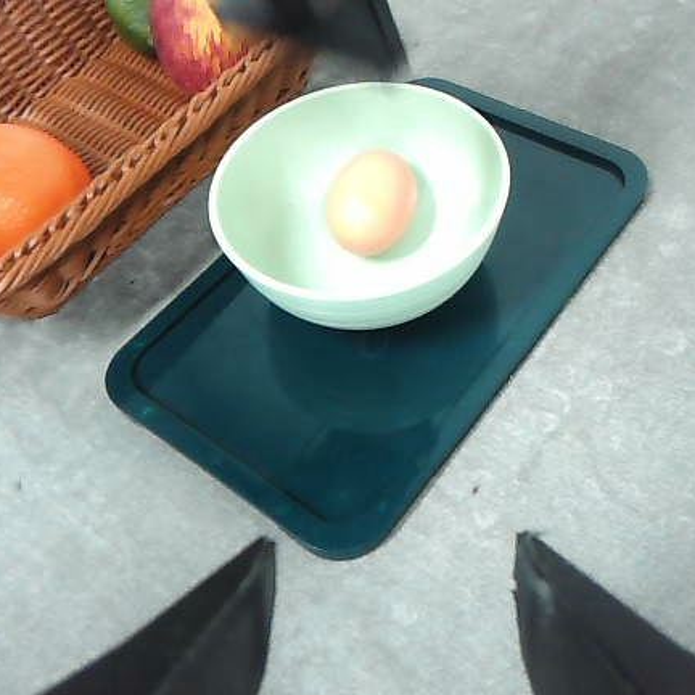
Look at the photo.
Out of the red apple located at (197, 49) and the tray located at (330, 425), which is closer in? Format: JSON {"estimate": "tray"}
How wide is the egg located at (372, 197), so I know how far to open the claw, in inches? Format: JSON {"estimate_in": 2.1}
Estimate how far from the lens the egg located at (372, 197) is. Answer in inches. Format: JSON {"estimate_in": 13.8}
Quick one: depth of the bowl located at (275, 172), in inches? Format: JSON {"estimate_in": 14.2}
